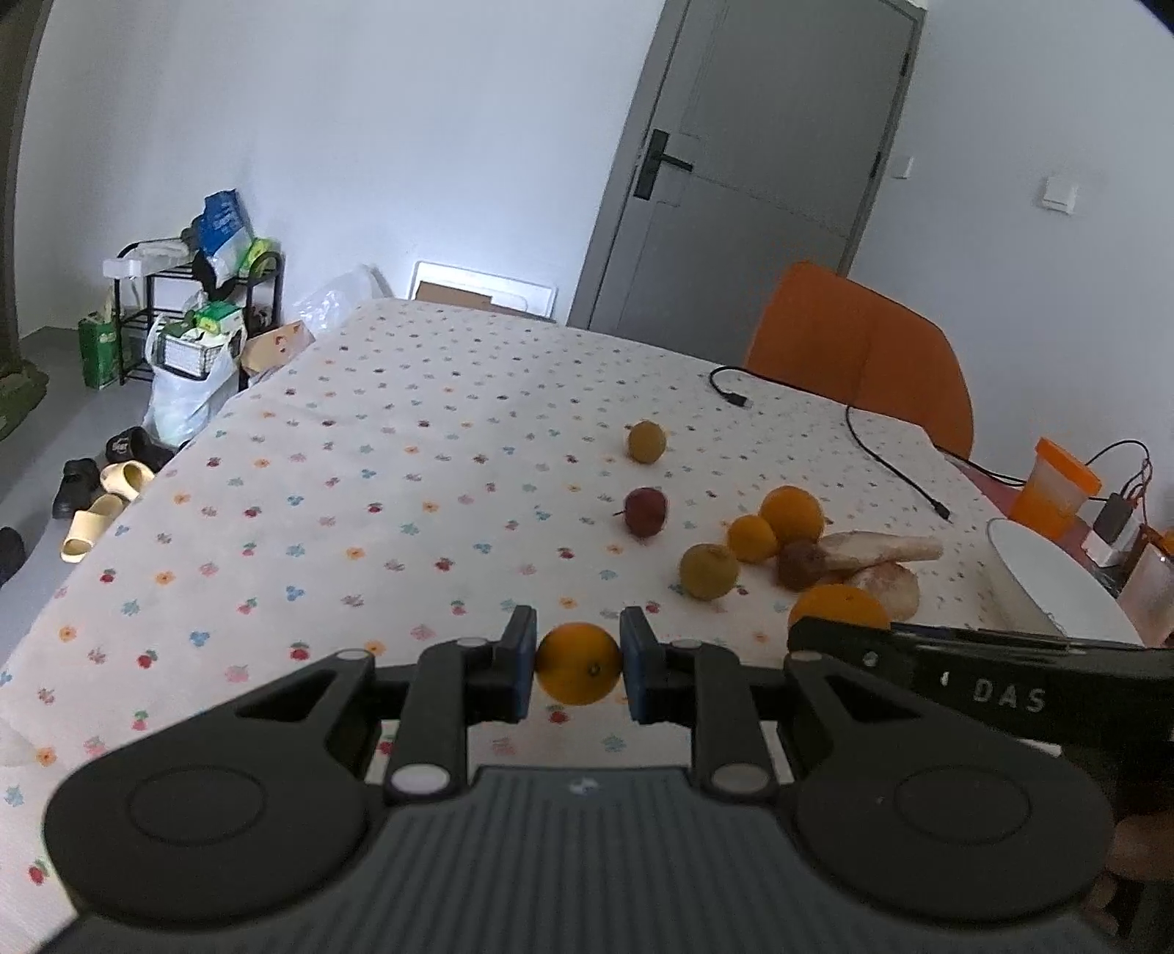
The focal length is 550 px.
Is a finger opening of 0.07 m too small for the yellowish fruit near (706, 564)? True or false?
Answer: False
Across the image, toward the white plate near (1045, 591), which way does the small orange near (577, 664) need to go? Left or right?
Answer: right
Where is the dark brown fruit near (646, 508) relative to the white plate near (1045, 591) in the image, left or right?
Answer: left
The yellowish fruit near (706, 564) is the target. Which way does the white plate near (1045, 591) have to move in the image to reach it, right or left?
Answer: left
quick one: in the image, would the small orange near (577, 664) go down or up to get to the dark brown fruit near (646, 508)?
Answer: up
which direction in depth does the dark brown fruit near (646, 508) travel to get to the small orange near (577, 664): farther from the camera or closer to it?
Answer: closer
